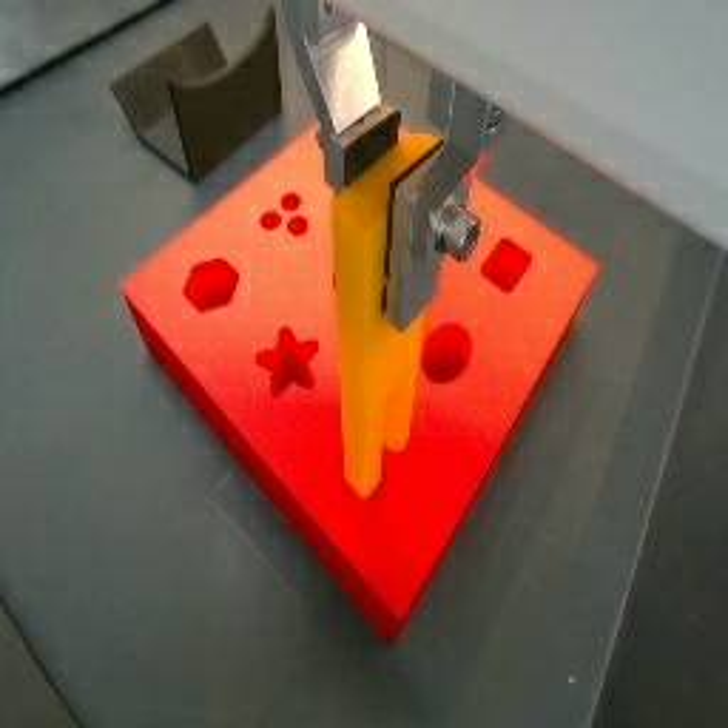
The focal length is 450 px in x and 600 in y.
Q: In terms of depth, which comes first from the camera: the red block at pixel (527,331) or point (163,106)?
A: red block at pixel (527,331)
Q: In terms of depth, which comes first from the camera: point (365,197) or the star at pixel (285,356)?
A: point (365,197)
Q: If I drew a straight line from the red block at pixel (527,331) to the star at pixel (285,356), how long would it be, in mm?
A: 153
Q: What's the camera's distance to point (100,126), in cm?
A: 44.2
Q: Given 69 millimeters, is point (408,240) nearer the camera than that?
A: no
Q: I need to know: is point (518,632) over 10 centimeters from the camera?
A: yes
